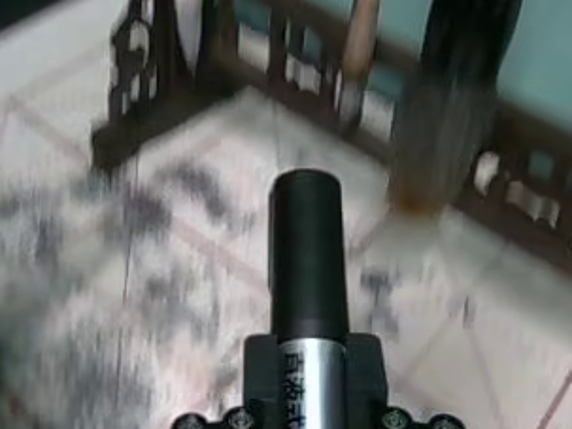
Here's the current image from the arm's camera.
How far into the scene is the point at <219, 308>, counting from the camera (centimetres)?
27.8 cm
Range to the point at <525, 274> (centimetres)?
29.5 cm
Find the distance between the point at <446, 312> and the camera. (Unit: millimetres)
283 mm
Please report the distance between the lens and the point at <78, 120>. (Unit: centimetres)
33.4 cm
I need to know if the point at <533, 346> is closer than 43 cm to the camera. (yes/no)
Yes
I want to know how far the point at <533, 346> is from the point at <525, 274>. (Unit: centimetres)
3.1 cm
